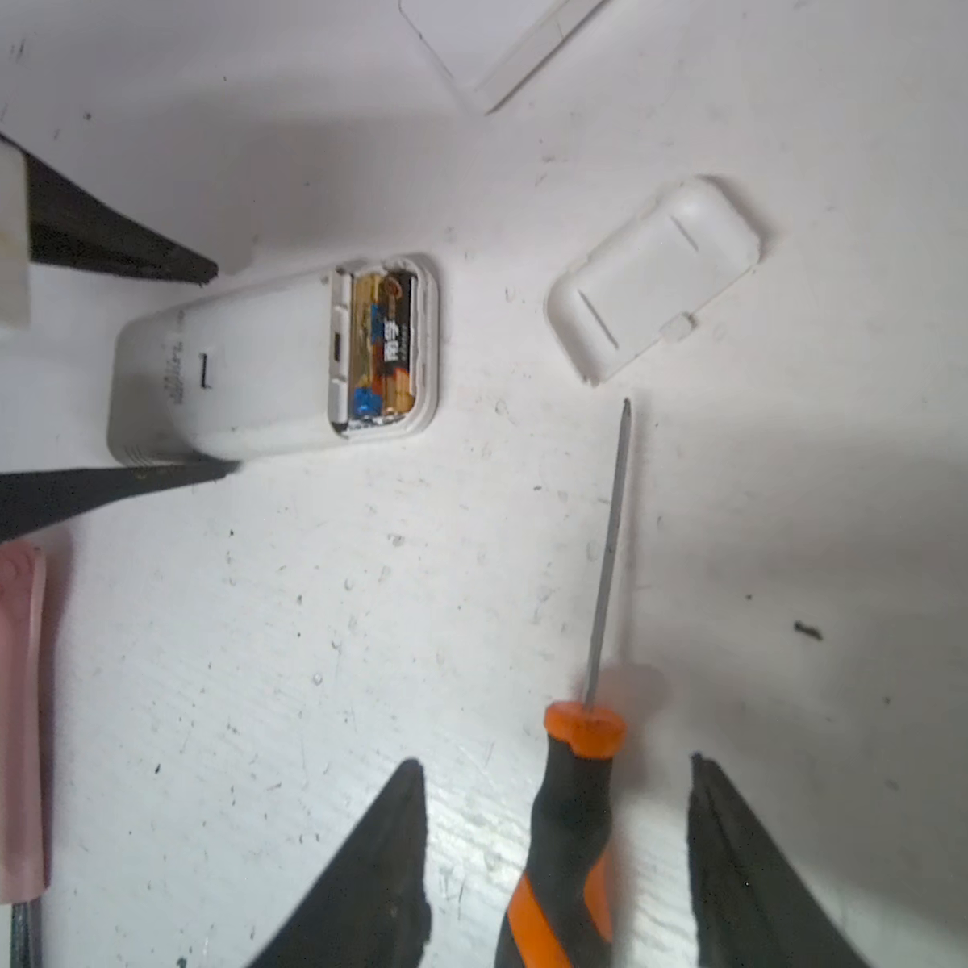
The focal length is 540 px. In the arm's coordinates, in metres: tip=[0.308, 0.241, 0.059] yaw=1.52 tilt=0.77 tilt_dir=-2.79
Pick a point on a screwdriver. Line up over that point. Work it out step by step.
Screwdriver: pixel (569, 837)
Spot straight below the gripper: (601, 745)
Error right in the image ~ -0.008 m
Error up in the image ~ -0.018 m
Image right, in the arm's axes = (cos(yaw), sin(yaw)) = (cos(1.52), sin(1.52)) = (0.051, 0.999)
Image up, in the arm's axes = (-sin(yaw), cos(yaw)) = (-0.999, 0.051)
Move = error right * image right + error up * image up = -0.008 * (0.051, 0.999) + (-0.018) * (-0.999, 0.051) = (0.018, -0.009) m
Goal = tip + move = (0.308, 0.241) + (0.018, -0.009) = (0.326, 0.232) m
Distance to move = sqrt(0.018**2 + (-0.009)**2) = 0.02012 m
Lined up before the move (within 0.02 m)? 0.02012 >= 0.02, so no
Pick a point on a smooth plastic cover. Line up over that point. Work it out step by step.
Smooth plastic cover: pixel (654, 277)
Spot straight below the gripper: (601, 745)
Error right in the image ~ 0.015 m
Error up in the image ~ 0.111 m
Image right, in the arm's axes = (cos(yaw), sin(yaw)) = (cos(1.52), sin(1.52)) = (0.051, 0.999)
Image up, in the arm's axes = (-sin(yaw), cos(yaw)) = (-0.999, 0.051)
Move = error right * image right + error up * image up = 0.015 * (0.051, 0.999) + 0.111 * (-0.999, 0.051) = (-0.110, 0.021) m
Goal = tip + move = (0.308, 0.241) + (-0.110, 0.021) = (0.198, 0.262) m
Distance to move = sqrt((-0.110)**2 + 0.021**2) = 0.112 m
Lined up before the move (within 0.02 m)? 0.112 >= 0.02, so no
